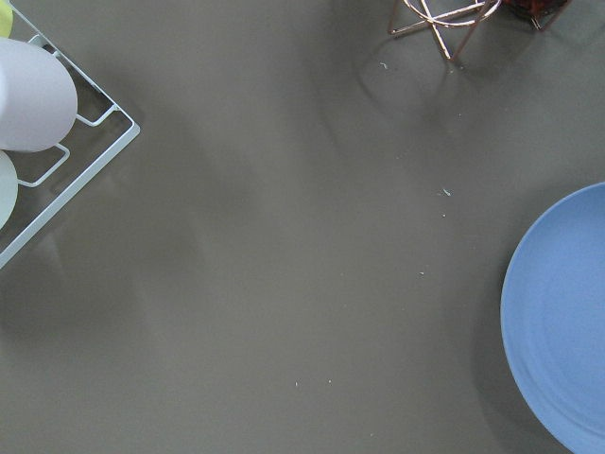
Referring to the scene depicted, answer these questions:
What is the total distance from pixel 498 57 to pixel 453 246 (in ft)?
0.585

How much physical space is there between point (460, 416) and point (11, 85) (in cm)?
38.7

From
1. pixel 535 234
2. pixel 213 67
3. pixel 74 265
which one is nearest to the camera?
pixel 535 234

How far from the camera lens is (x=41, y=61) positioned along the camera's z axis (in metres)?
0.288

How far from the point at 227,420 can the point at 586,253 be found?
1.060 ft

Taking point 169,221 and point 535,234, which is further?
point 169,221

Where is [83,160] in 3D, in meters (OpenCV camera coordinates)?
(-0.192, -0.061, 0.385)

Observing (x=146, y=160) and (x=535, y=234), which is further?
(x=146, y=160)

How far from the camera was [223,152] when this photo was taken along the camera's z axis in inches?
15.16

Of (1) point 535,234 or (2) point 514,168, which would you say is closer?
(1) point 535,234

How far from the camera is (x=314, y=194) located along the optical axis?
378mm

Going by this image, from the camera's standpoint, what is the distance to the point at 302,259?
1.210 ft

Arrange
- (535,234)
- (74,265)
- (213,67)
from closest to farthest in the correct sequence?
(535,234) < (74,265) < (213,67)

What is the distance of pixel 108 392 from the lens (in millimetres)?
354

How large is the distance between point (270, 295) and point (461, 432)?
185mm

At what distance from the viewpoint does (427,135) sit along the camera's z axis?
1.261 feet

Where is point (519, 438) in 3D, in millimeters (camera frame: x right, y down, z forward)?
(170, 164, 344)

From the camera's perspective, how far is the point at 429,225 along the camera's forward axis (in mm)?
372

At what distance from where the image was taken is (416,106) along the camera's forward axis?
0.389 m

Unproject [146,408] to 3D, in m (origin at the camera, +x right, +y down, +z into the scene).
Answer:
(-0.125, 0.143, 0.352)

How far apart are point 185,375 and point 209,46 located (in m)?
0.289

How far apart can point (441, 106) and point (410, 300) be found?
17.2cm

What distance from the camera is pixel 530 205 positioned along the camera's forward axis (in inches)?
14.73
